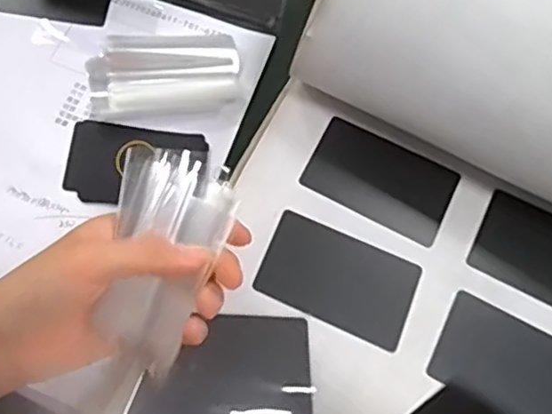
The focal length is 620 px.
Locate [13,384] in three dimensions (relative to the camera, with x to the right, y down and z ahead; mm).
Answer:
(-136, 92, 303)

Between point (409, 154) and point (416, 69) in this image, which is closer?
point (416, 69)

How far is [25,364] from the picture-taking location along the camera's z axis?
301 millimetres

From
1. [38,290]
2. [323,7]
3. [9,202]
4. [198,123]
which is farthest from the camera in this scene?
[198,123]

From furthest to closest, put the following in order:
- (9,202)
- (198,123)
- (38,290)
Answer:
(198,123)
(9,202)
(38,290)

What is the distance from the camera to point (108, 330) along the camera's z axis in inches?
12.47

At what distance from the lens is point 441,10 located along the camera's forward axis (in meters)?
0.35

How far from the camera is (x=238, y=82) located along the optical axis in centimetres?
44.8

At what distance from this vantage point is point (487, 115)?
356 millimetres

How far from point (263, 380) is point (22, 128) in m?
0.24

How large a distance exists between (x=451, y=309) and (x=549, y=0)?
170 mm

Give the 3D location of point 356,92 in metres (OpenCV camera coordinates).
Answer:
(0.042, -0.065, 0.362)

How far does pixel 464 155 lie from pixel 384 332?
108mm

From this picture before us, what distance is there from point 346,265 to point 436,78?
0.12 m

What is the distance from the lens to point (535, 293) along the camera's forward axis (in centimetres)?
39.0

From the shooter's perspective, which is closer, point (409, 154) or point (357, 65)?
point (357, 65)

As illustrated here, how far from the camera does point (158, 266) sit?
299 millimetres

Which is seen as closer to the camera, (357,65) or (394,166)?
(357,65)

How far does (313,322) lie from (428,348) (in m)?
0.06

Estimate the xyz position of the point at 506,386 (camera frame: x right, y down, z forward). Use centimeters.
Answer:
(11.8, 9.5, 36.2)

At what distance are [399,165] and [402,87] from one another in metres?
0.06

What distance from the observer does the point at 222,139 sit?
43.5 centimetres

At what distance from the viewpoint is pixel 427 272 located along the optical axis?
38.0 cm
